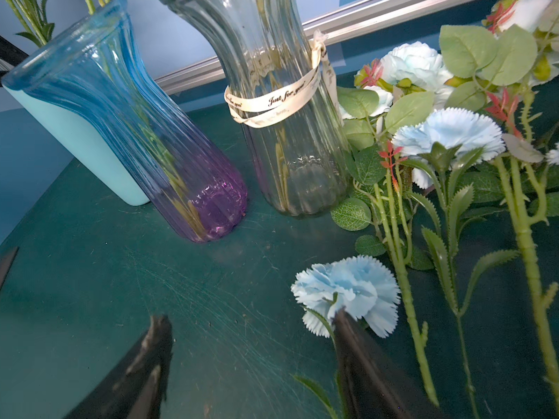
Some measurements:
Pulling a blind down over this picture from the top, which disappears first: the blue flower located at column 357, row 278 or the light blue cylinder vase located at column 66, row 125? the light blue cylinder vase
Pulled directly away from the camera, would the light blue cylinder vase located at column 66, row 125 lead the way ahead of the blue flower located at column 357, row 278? yes
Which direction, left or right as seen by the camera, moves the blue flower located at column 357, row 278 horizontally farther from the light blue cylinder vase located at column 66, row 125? right
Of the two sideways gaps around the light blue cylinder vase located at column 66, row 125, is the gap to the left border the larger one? no
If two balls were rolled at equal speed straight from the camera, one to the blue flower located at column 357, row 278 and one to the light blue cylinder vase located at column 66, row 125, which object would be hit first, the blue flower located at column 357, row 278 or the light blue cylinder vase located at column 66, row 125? the blue flower
